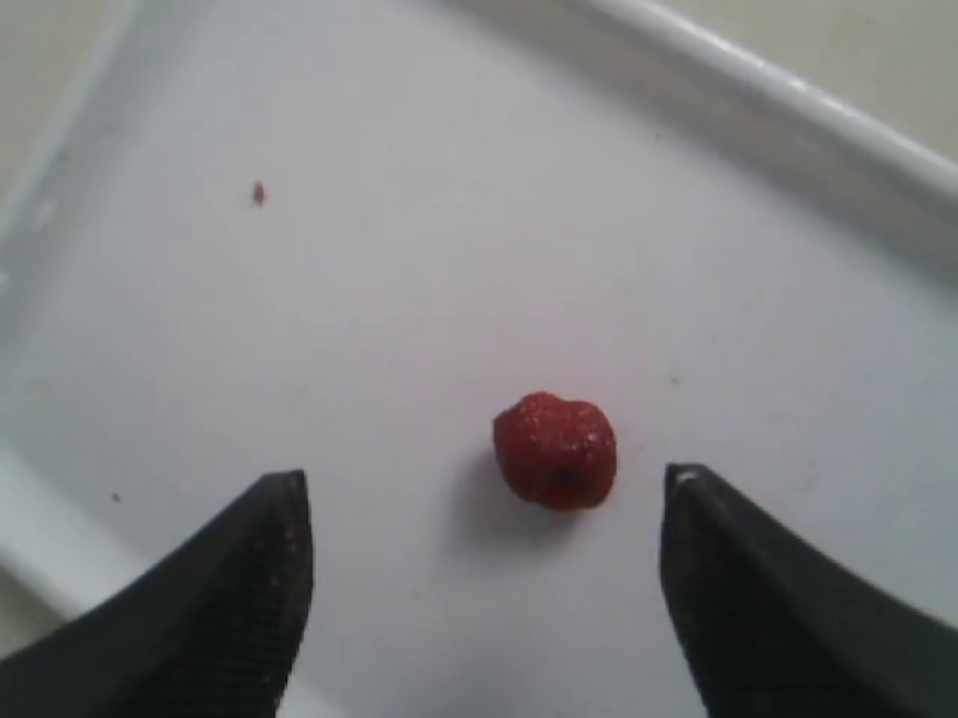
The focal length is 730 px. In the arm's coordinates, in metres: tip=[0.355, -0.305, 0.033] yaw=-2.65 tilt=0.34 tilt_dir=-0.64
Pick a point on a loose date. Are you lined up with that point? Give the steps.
Loose date: at (556, 450)
Spot straight below the gripper: (505, 477)
Error right in the picture ≈ 0.010 m
Error up in the picture ≈ 0.006 m
Picture right, in the arm's axes = (cos(yaw), sin(yaw)) = (cos(-2.65), sin(-2.65)) = (-0.882, -0.472)
Picture up, in the arm's axes = (-sin(yaw), cos(yaw)) = (0.472, -0.882)
Move = error right × picture right + error up × picture up = 0.010 × (-0.882, -0.472) + 0.006 × (0.472, -0.882) = (-0.006, -0.010) m
Target = tip + move = (0.355, -0.305) + (-0.006, -0.010) = (0.349, -0.315) m
Length of the move = √((-0.006)² + (-0.010)²) = 0.012 m
Lined up (within 0.02 m)? 0.012 < 0.02, so yes
